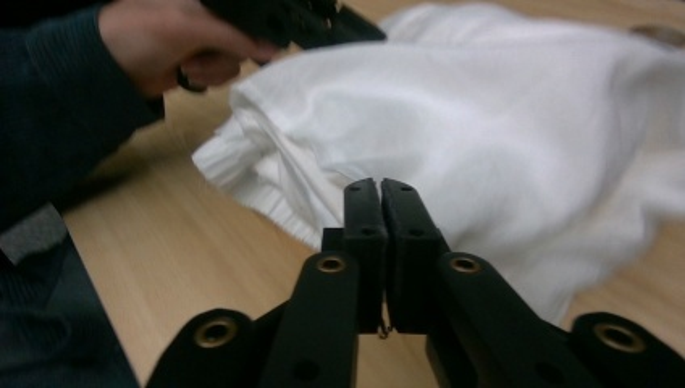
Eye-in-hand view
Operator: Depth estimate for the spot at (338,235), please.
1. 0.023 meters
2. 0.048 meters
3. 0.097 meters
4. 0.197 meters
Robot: 3. 0.097 meters
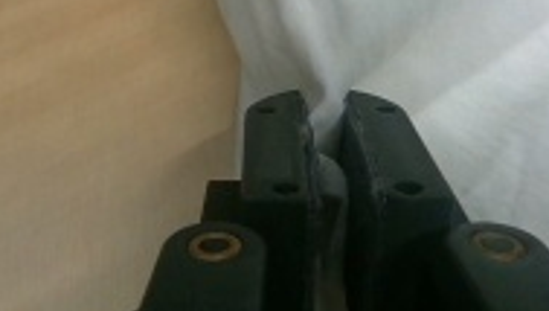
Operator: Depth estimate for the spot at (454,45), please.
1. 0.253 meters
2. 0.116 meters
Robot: 2. 0.116 meters
